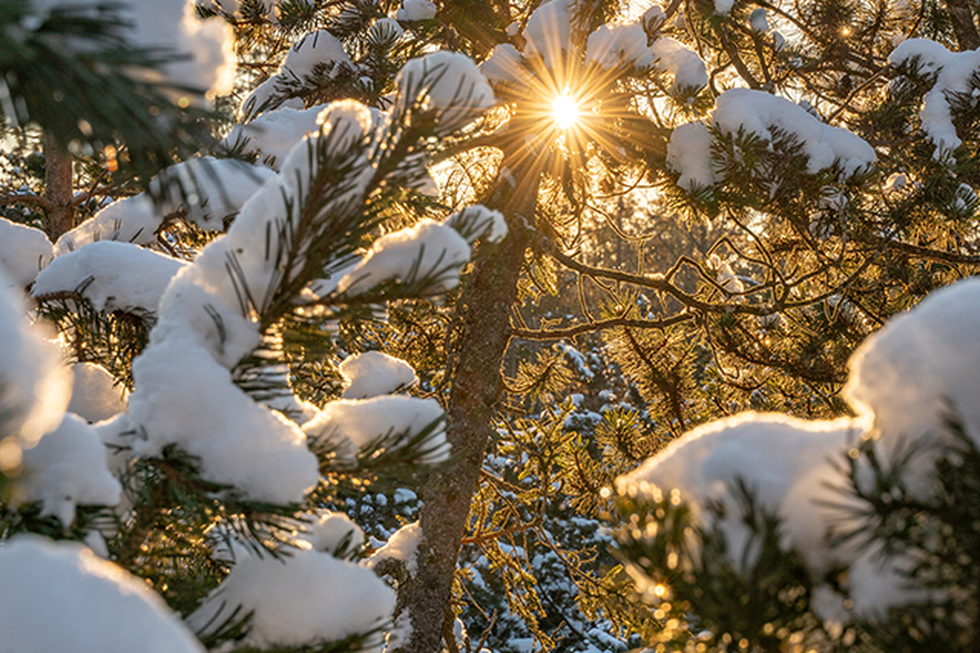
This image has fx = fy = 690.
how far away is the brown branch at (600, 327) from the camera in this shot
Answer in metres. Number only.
2.57
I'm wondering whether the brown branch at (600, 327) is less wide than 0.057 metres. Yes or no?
yes
